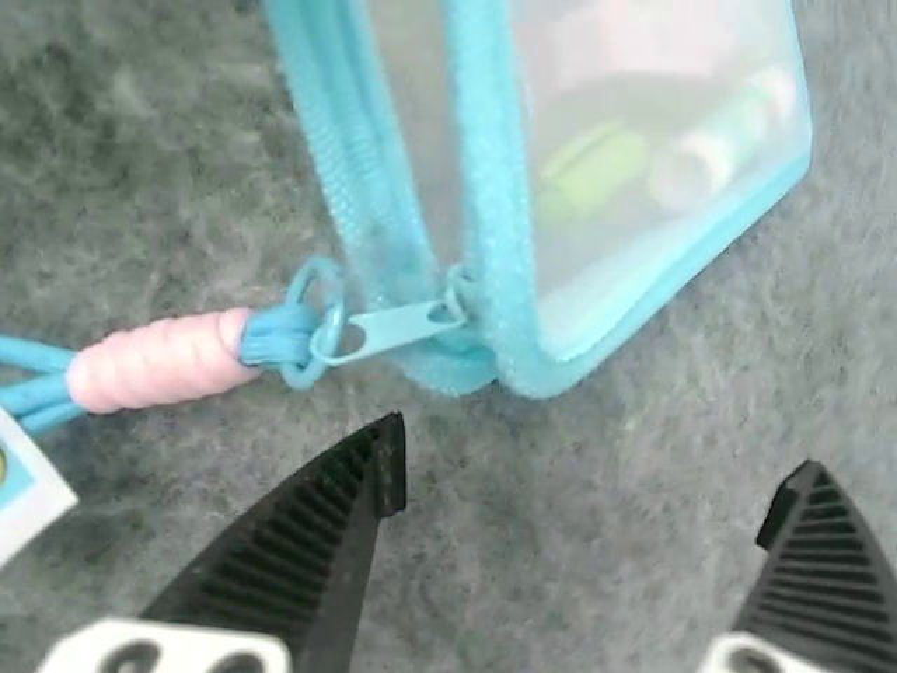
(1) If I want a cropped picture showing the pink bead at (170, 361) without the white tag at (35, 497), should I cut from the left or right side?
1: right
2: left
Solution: 2
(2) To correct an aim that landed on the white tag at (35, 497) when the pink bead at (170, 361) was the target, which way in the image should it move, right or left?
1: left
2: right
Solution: 2
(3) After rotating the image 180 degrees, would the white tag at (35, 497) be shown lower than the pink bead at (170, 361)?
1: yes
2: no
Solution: 2
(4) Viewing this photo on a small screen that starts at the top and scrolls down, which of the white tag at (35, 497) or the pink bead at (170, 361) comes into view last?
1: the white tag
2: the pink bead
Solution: 1
